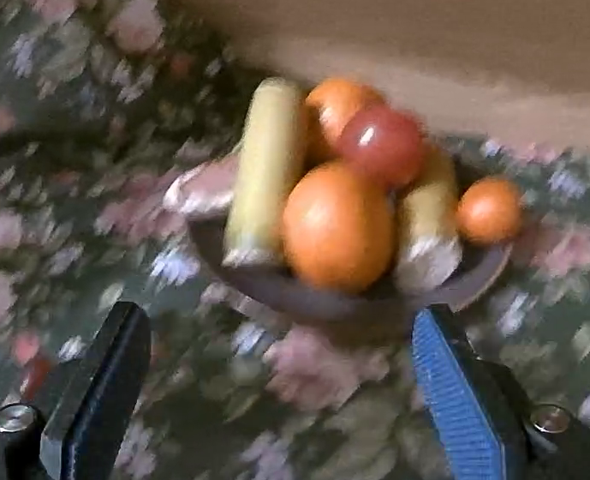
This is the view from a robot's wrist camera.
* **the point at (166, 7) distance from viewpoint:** 339 millimetres
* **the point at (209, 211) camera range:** 298 millimetres
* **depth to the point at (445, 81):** 379 millimetres
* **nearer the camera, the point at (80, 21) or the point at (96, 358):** the point at (96, 358)
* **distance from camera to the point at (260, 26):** 398 millimetres
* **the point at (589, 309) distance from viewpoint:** 260 millimetres
